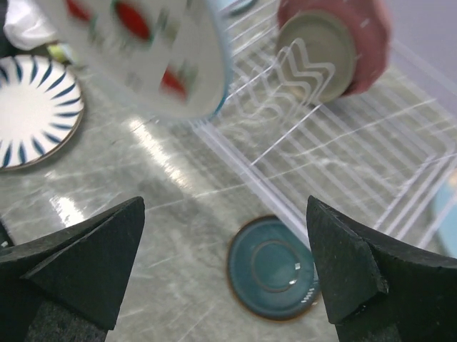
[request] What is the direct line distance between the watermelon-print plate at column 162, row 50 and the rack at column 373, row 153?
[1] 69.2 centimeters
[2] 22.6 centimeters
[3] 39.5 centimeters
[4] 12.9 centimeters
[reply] 3
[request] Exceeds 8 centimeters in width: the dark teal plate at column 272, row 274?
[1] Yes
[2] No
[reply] 1
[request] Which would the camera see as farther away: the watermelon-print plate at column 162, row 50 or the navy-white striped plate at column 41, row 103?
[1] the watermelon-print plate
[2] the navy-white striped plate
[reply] 2
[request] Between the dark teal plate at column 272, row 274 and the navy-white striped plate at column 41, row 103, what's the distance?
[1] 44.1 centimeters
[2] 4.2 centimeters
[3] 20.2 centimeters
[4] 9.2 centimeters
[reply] 1
